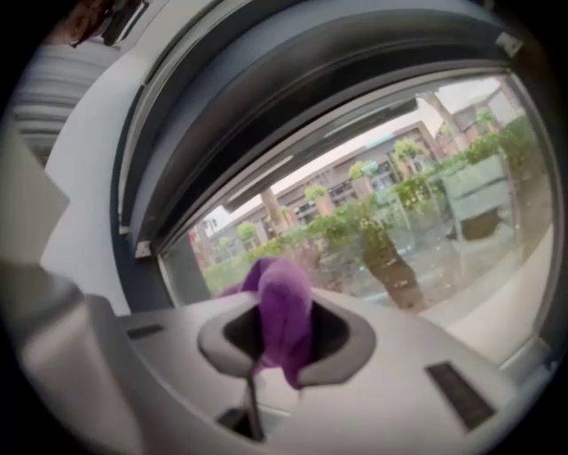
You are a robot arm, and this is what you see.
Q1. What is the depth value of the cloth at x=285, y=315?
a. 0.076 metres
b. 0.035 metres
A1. a

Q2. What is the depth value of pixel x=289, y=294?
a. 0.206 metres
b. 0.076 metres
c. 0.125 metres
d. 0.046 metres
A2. b

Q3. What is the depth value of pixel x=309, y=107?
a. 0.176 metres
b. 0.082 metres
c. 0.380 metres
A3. b

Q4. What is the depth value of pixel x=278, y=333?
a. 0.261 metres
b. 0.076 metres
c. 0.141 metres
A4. b

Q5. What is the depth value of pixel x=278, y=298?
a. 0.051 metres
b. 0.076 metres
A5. b

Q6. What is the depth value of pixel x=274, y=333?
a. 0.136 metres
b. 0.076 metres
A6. b

